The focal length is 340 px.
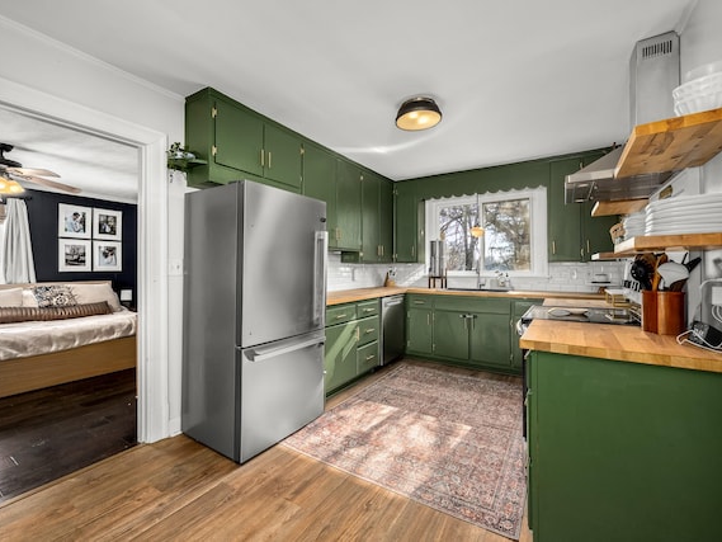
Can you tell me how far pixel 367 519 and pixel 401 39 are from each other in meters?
2.48

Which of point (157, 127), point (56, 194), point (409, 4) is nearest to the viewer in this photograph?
point (409, 4)

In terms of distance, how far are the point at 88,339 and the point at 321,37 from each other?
3.85 m

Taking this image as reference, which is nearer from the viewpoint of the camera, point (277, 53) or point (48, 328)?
point (277, 53)

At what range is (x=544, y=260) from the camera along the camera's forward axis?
159 inches

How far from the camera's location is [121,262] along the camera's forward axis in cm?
576

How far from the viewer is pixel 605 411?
1.24m

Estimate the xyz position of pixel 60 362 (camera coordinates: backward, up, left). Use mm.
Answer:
(-3405, -934, 3070)

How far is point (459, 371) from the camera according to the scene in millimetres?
3863

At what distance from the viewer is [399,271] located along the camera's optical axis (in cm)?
503

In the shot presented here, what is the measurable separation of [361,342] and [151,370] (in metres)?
1.82

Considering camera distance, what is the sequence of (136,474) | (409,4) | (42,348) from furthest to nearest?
(42,348) > (136,474) > (409,4)

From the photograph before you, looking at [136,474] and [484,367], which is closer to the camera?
[136,474]

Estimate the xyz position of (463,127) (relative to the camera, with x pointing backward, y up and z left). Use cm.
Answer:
(-299, 126, -90)

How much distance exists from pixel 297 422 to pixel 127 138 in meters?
2.25

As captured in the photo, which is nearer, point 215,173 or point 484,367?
point 215,173

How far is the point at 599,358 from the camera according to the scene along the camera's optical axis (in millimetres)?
1248

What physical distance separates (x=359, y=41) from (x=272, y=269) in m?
1.44

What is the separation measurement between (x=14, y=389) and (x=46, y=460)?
1.60 meters

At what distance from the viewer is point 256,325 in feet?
7.03

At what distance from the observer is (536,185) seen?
3.88 m

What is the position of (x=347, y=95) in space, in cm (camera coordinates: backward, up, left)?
(-247, 128, 10)

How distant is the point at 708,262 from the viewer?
1.50m
